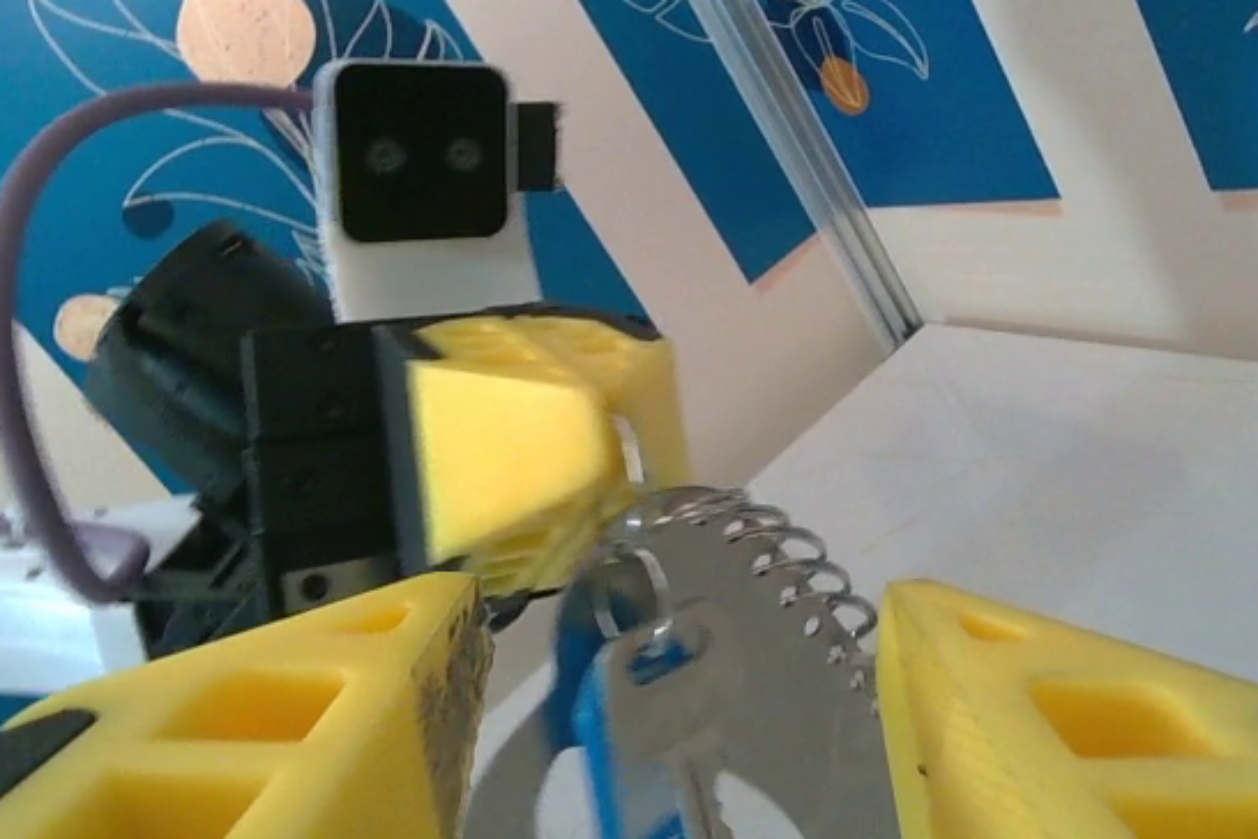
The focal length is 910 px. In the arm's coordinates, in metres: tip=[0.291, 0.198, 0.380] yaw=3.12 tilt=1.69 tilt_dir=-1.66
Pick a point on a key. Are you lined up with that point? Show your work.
Key: at (611, 757)
Spot straight below the gripper: below the image
Offset right in the image ≈ -0.029 m
Offset up in the image ≈ 0.022 m
Image right, in the arm's axes = (cos(yaw), sin(yaw)) = (cos(3.12), sin(3.12)) = (-1.000, 0.022)
Image up, in the arm's axes = (-sin(yaw), cos(yaw)) = (-0.022, -1.000)
Move = offset right × image right + offset up × image up = -0.029 × (-1.000, 0.022) + 0.022 × (-0.022, -1.000) = (0.029, -0.023) m
Target = tip + move = (0.291, 0.198) + (0.029, -0.023) = (0.320, 0.175) m
Distance to move = √(0.029² + (-0.023)²) = 0.037 m
Lined up (within 0.02 m)? 0.037 ≥ 0.02, so no
